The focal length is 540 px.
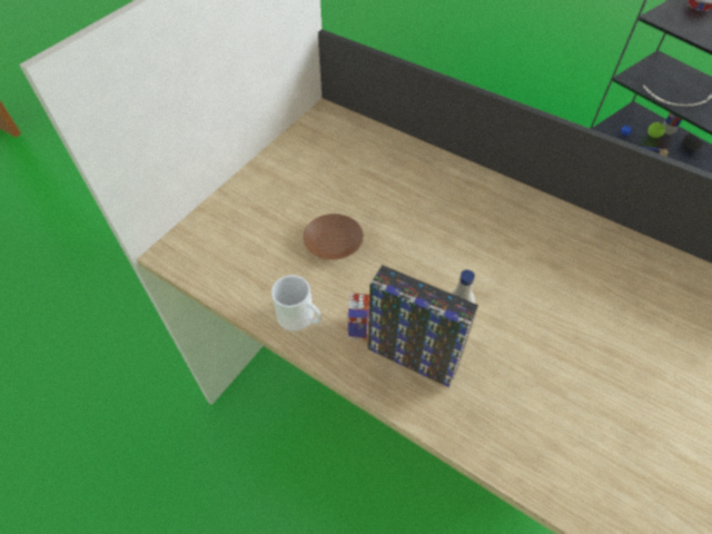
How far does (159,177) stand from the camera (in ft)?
4.445

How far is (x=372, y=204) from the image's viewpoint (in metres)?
1.531

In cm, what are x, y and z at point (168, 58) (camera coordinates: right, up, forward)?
(-41.8, 46.5, 121.1)

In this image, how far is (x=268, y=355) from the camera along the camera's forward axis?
229.7 cm

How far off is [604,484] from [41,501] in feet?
6.195

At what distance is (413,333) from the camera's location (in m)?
1.099

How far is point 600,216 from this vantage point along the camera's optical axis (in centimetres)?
149.9

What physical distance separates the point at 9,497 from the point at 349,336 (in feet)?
5.146

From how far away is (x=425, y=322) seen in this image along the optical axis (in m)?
1.046

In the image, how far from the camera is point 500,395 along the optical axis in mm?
1188

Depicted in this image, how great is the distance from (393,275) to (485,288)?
395 mm

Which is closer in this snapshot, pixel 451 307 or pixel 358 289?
pixel 451 307

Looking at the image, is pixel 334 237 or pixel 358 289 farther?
pixel 334 237

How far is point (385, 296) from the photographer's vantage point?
1.048 metres

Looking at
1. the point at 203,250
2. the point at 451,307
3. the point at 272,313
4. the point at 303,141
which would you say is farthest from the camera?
the point at 303,141

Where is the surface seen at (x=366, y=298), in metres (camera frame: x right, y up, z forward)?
(0.024, -0.071, 1.223)

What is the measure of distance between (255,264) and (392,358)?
0.441 m

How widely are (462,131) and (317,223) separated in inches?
19.90

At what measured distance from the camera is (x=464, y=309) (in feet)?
3.303

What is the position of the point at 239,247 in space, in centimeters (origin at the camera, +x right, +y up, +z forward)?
(-30.8, 5.2, 143.9)

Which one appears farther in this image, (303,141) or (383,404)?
(303,141)

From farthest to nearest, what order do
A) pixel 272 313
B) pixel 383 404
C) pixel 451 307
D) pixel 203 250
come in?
pixel 203 250 > pixel 272 313 > pixel 383 404 > pixel 451 307

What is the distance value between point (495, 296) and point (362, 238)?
36.9 cm
